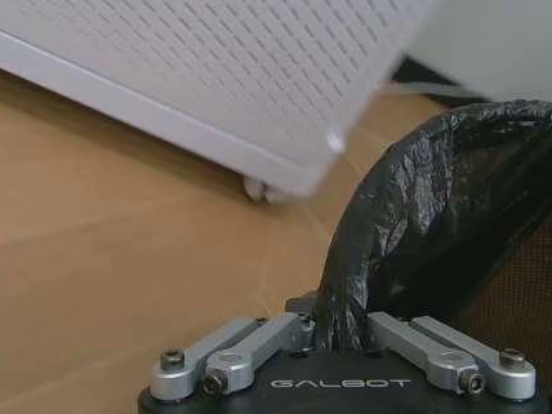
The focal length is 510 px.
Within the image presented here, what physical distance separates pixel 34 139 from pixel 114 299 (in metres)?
0.20

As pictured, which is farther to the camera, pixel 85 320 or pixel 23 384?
pixel 85 320

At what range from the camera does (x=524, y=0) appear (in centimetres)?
87.1

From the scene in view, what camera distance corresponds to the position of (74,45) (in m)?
0.47

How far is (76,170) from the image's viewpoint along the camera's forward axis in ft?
1.77

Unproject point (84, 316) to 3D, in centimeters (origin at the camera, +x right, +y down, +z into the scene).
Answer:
(-16.5, 9.4, 44.8)

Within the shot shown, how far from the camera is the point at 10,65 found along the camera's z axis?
19.63 inches

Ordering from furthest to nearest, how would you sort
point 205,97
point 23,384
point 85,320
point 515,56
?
point 515,56
point 205,97
point 85,320
point 23,384

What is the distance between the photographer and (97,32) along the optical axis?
462mm

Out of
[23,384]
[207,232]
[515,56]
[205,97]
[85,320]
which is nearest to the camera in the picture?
[23,384]

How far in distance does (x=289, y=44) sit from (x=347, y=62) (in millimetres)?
55

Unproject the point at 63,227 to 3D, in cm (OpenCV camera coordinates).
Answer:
(-20.2, 1.9, 49.3)

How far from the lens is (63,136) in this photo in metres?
0.56

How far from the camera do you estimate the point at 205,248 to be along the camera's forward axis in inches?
21.59

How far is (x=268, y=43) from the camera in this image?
447mm

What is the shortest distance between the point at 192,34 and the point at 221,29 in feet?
0.09

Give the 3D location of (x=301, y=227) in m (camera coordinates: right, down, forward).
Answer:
(0.032, 0.025, 0.630)

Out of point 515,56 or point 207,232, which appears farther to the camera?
point 515,56

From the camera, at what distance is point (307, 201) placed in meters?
0.67

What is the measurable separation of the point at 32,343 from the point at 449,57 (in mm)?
862

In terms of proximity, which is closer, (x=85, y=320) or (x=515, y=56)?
(x=85, y=320)

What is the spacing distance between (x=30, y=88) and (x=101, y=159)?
4.88 inches

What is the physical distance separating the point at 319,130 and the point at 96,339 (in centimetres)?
28.2
